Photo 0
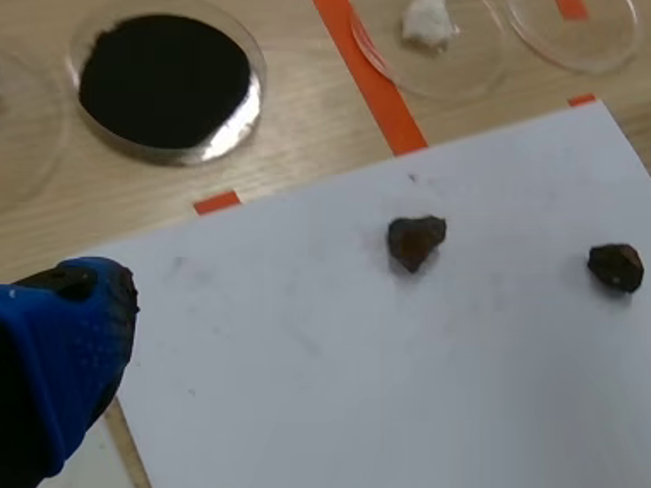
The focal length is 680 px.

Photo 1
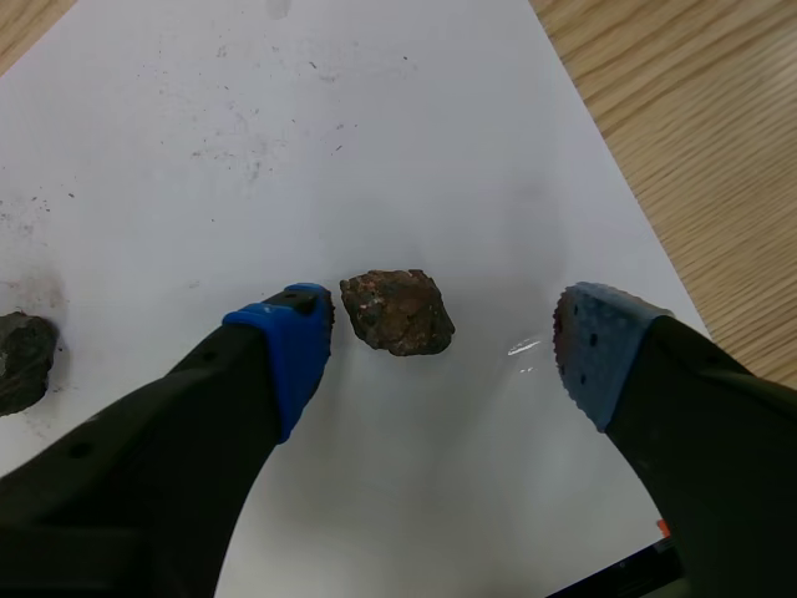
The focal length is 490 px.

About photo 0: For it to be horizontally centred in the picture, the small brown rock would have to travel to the left.
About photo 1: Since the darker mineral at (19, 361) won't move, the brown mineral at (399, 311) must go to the left in the image to meet it.
